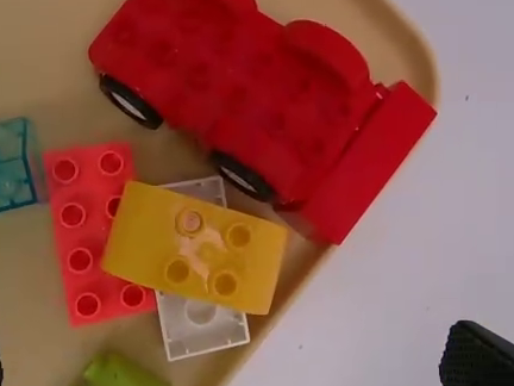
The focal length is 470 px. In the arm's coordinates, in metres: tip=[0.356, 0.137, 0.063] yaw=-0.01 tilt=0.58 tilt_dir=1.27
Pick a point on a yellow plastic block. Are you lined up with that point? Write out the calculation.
Yellow plastic block: at (190, 248)
Going straight down, the gripper lands at: (189, 305)
Error right in the image ≈ 0.001 m
Error up in the image ≈ 0.018 m
Image right, in the arm's axes = (cos(yaw), sin(yaw)) = (cos(-0.01), sin(-0.01)) = (1.000, -0.010)
Image up, in the arm's axes = (-sin(yaw), cos(yaw)) = (0.010, 1.000)
Move = error right × image right + error up × image up = 0.001 × (1.000, -0.010) + 0.018 × (0.010, 1.000) = (0.001, 0.018) m
Target = tip + move = (0.356, 0.137) + (0.001, 0.018) = (0.357, 0.155) m
Length of the move = √(0.001² + 0.018²) = 0.018 m
Lined up (within 0.02 m)? 0.018 < 0.02, so yes
